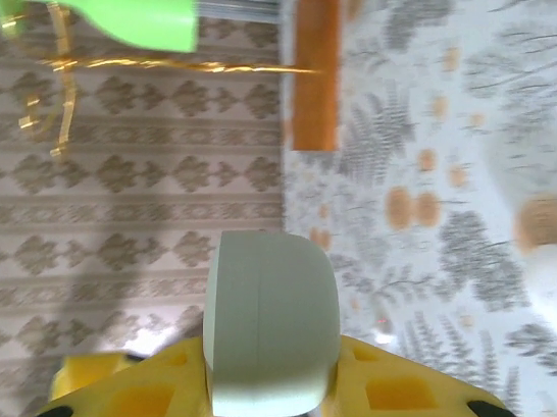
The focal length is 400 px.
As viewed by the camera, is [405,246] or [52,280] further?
[52,280]

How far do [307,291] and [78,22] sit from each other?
78.4 cm

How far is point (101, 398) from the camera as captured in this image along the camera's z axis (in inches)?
2.55

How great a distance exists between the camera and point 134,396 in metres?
0.070

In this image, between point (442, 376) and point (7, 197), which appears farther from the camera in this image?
point (7, 197)

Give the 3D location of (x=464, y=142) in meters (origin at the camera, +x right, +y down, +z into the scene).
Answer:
(0.133, -0.047, 0.287)

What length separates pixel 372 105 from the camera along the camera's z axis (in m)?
0.408

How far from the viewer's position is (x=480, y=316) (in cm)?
27.7

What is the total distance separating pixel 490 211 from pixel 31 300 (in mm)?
719

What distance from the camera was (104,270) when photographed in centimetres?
70.7

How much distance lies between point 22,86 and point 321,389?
777mm

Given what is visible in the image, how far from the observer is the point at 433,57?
0.318 m

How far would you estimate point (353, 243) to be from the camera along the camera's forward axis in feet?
1.501

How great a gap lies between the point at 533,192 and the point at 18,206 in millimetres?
735

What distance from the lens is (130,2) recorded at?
34.8 cm

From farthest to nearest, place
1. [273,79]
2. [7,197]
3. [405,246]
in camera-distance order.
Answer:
[273,79], [7,197], [405,246]

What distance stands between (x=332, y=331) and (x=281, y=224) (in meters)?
0.718

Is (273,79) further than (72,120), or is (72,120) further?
(273,79)

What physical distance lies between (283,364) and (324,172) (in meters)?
0.467

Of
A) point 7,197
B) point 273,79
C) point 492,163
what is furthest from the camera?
point 273,79

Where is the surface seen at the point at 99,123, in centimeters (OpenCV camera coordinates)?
(-32.1, -15.2, 70.0)

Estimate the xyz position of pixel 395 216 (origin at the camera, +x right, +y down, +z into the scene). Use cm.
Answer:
(10.8, 0.8, 37.4)

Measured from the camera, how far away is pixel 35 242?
2.209 feet
